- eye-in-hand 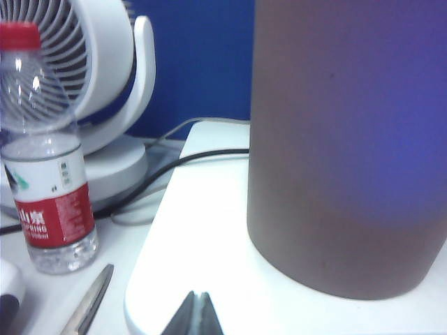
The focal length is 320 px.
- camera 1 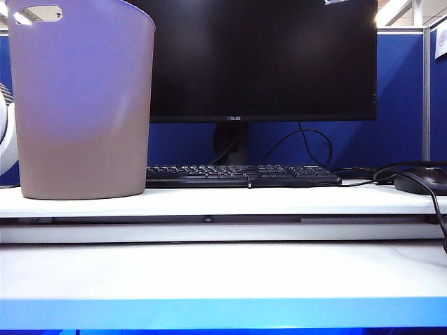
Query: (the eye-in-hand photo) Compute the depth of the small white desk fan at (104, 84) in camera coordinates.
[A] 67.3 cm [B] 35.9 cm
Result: B
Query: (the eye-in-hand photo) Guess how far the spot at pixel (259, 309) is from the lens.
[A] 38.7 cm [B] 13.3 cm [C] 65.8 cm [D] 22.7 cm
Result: D
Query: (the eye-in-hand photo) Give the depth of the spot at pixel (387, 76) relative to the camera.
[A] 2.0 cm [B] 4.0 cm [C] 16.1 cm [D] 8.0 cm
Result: C
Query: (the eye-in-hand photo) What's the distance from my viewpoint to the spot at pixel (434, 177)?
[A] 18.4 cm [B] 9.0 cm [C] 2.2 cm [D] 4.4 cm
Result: A
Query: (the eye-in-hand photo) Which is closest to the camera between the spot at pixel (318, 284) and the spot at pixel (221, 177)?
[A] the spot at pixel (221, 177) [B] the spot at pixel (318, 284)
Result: B
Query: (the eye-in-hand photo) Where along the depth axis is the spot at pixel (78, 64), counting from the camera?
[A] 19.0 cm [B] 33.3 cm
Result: B
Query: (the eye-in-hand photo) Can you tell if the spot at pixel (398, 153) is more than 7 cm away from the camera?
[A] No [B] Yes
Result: B
